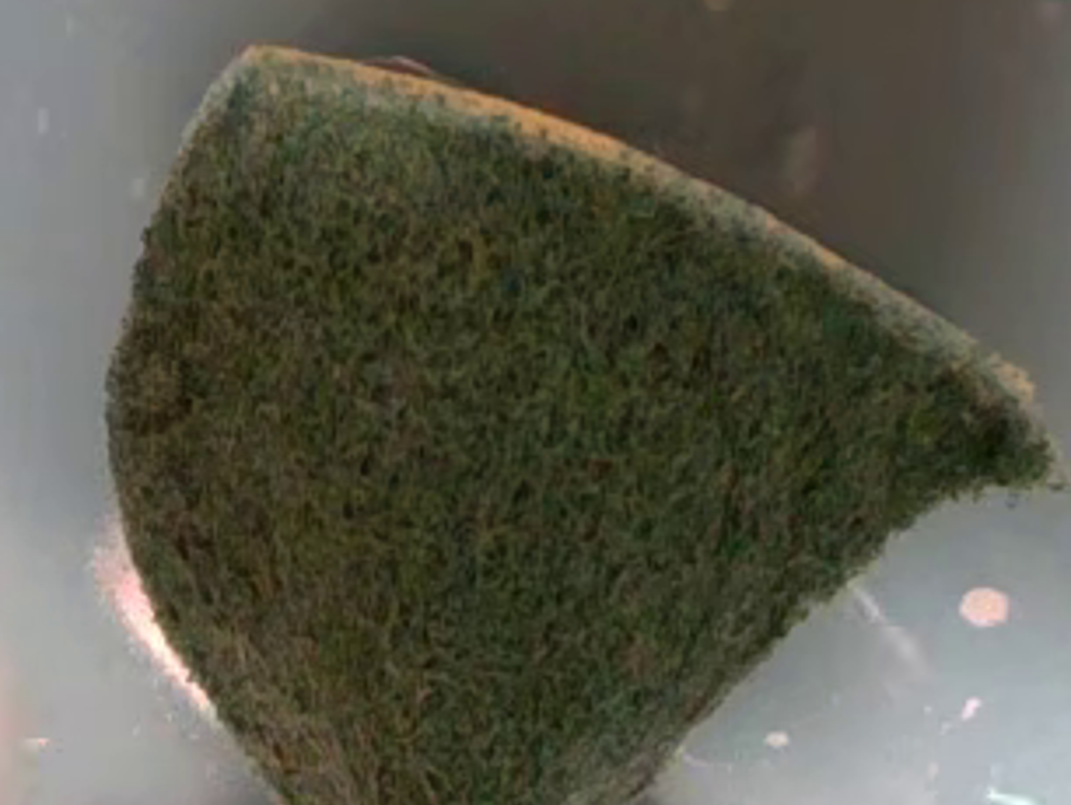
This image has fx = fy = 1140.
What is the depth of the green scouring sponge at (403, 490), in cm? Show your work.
Actual span ≈ 5.5 cm
Endpoints: (198, 677), (726, 197)
Span in the image = √((726 − 198)² + (677 − 197)²) = 714 px
Depth = focal length × actual span ÷ span in the image = 1140 × 5.5 ÷ 714 = 8.8 cm
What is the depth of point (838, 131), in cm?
9.7
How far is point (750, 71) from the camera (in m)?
0.096
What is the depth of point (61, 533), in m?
0.110
